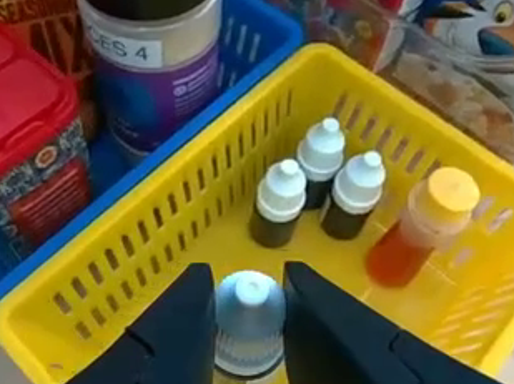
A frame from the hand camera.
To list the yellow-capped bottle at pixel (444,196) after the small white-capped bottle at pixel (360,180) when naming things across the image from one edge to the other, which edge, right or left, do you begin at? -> left
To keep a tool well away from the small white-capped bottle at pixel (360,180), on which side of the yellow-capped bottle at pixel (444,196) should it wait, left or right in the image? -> right
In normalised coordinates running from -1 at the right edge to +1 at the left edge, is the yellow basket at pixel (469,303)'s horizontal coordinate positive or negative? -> negative
